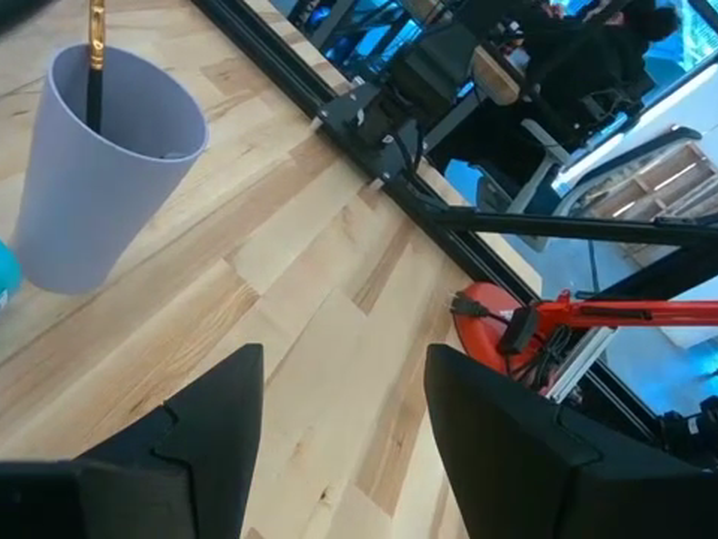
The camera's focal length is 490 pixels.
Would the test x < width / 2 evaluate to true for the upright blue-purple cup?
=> yes
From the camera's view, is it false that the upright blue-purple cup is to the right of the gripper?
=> yes
